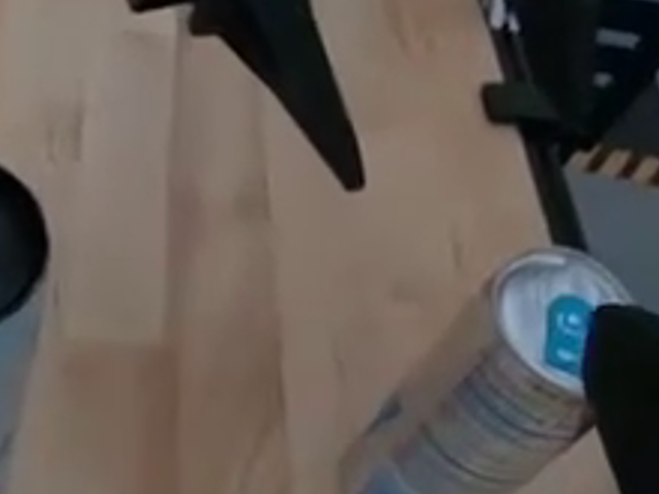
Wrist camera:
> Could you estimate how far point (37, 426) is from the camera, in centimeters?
I'd say 36.6 centimeters.
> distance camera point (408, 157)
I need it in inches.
That's 20.6 inches.
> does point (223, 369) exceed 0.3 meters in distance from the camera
Yep.
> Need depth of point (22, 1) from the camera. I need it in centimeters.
The depth is 49.5 centimeters.
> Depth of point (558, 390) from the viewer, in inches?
About 11.4 inches from the camera.
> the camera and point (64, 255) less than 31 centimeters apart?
Nope.
